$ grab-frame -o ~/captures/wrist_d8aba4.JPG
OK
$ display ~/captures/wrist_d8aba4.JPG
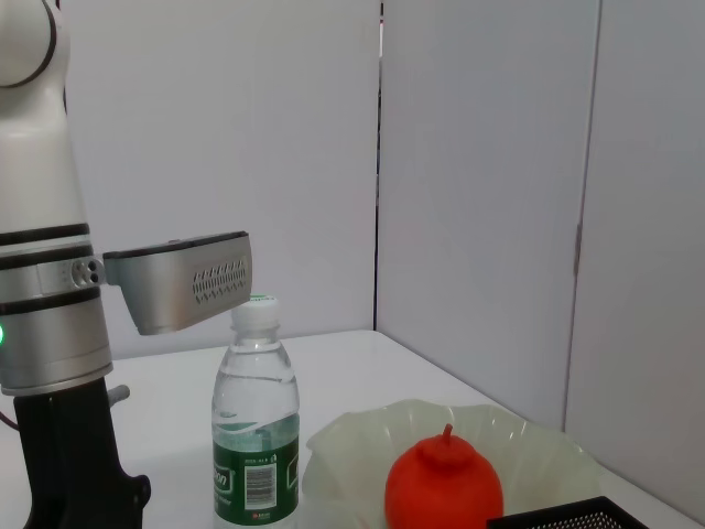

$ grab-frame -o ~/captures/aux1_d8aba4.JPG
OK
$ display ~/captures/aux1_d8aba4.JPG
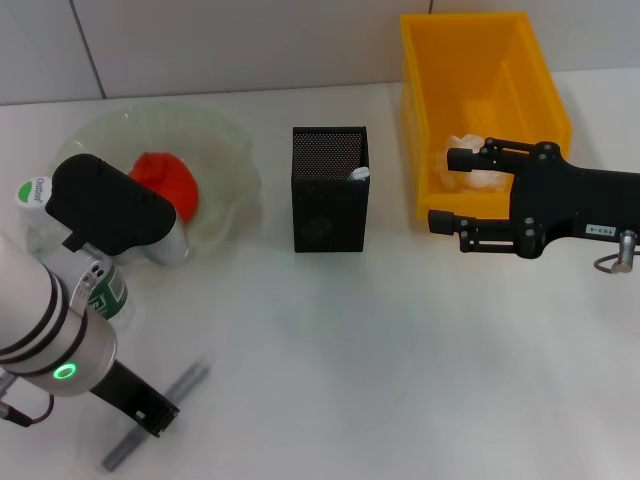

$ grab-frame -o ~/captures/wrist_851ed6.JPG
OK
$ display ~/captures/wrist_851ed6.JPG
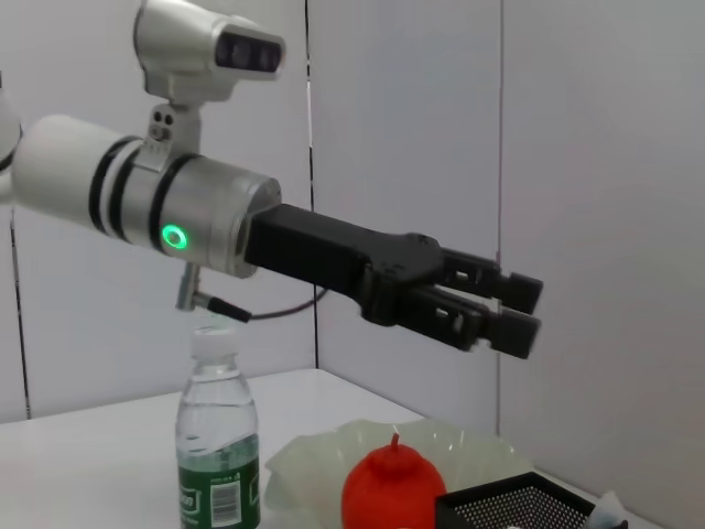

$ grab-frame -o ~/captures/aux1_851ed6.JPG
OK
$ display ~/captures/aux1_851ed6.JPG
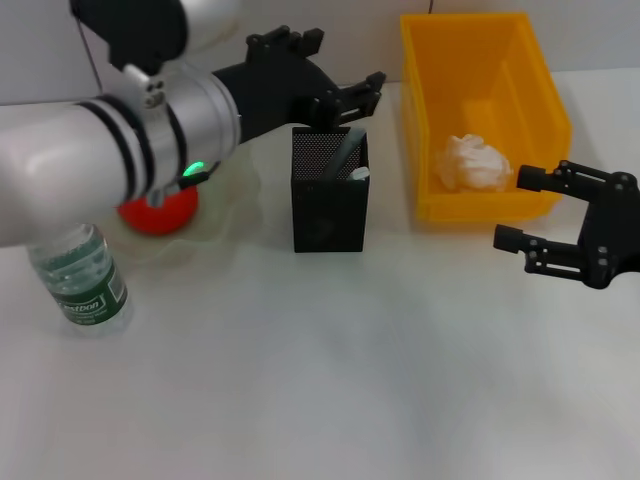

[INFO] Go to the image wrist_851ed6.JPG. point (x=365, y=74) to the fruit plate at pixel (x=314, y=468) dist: 0.50 m.
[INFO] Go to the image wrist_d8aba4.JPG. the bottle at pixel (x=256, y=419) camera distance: 0.44 m.
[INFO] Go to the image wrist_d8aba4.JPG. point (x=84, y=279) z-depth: 0.33 m.
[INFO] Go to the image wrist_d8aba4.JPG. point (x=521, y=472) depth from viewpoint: 0.53 m.
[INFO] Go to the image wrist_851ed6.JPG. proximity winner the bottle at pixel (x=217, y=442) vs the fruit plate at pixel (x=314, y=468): The bottle.
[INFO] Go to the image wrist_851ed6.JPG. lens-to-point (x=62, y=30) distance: 0.80 m.
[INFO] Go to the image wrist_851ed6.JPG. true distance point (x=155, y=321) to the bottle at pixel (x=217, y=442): 0.46 m.
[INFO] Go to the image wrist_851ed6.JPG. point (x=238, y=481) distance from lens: 0.48 m.
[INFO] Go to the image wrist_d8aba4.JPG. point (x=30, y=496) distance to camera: 0.53 m.
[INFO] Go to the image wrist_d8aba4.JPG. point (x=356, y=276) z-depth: 0.96 m.
